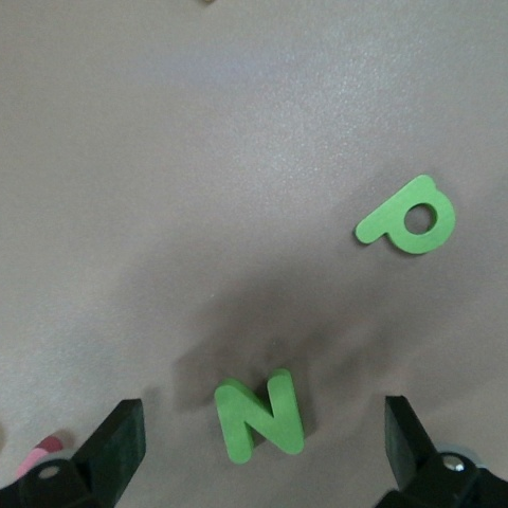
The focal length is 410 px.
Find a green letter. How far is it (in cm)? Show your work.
Location: (243, 413)
Edge pixels: (220, 424), (297, 409)
Size in pixels = √((297 − 220)² + (424 − 409)²) = 78 px
True size ≈ 3.0 cm
Distance = focal length × true size ÷ size in pixels = 410 × 3.0 ÷ 78 = 15.8 cm
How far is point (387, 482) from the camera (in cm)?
16.0
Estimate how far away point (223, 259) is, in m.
0.153
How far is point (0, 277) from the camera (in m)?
0.157
